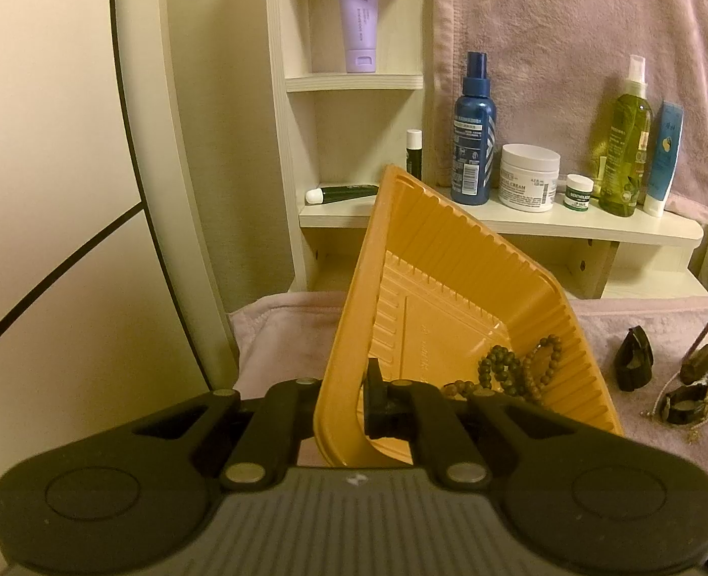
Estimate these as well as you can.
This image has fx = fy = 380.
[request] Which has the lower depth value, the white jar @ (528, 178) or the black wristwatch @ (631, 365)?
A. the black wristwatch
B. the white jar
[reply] A.
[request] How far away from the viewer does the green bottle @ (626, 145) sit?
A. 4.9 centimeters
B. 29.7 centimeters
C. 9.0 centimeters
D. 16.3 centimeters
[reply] B.
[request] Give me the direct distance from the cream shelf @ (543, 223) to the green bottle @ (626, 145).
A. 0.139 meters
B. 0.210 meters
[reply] A.
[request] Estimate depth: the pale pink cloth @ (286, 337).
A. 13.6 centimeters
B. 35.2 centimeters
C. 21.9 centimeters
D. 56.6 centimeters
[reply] B.
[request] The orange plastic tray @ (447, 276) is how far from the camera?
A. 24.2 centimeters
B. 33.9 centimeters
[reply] B.
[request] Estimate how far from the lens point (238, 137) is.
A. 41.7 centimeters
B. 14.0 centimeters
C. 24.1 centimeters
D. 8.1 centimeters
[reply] A.
